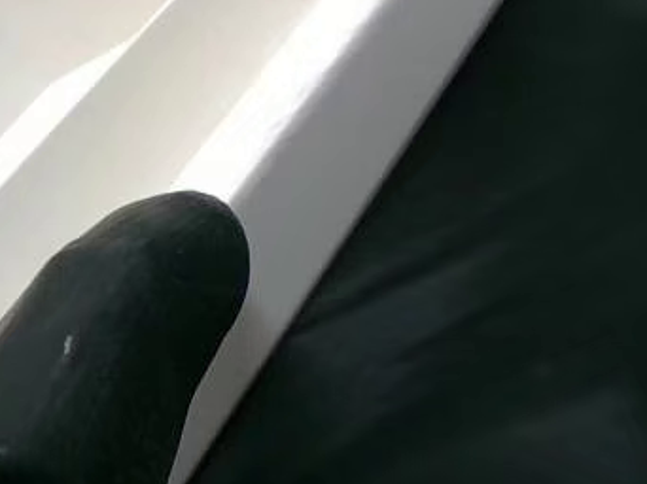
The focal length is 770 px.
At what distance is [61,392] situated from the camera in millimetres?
64

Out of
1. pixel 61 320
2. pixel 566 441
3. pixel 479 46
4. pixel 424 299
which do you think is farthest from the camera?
pixel 479 46

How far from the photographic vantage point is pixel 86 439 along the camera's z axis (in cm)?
6.5

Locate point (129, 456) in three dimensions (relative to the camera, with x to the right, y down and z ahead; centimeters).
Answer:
(-1.7, 1.9, 7.0)

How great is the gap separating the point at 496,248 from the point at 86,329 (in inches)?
3.11

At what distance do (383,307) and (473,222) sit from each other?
2.2 centimetres

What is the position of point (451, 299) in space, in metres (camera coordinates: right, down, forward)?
(0.021, 0.009, 0.126)

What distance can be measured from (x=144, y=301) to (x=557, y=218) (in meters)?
0.078

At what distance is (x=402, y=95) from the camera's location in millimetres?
133

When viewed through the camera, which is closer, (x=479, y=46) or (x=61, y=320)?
(x=61, y=320)

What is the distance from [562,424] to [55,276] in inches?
2.74

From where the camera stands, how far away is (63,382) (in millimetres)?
64

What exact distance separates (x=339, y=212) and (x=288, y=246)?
1.4 centimetres

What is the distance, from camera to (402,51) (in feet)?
0.416

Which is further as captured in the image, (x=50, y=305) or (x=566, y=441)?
(x=566, y=441)

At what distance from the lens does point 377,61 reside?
122 mm

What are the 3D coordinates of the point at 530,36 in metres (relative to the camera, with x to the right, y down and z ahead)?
(0.044, -0.044, 0.157)

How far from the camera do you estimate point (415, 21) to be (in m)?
0.127

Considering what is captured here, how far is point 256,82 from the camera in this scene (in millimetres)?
164

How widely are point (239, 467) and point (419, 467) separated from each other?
0.093 ft

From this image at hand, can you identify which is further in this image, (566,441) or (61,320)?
(566,441)

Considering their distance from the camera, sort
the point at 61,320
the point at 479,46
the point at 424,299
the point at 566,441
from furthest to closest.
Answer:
the point at 479,46 → the point at 424,299 → the point at 566,441 → the point at 61,320

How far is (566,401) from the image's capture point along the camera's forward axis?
107 mm
